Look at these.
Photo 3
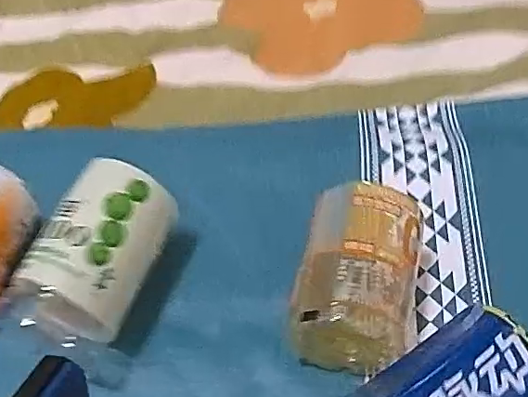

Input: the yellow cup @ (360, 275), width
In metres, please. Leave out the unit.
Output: 0.057
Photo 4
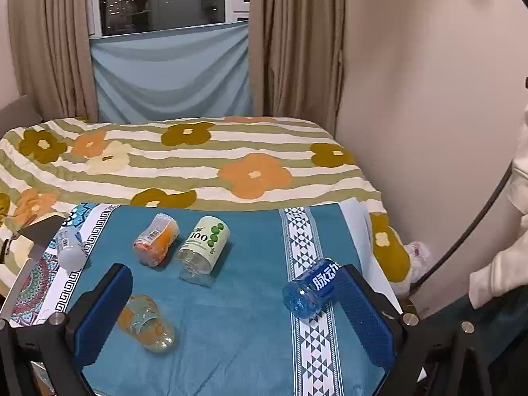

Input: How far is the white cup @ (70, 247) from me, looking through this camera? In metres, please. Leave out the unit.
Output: 0.369
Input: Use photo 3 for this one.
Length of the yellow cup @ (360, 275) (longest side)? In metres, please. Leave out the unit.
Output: 0.096
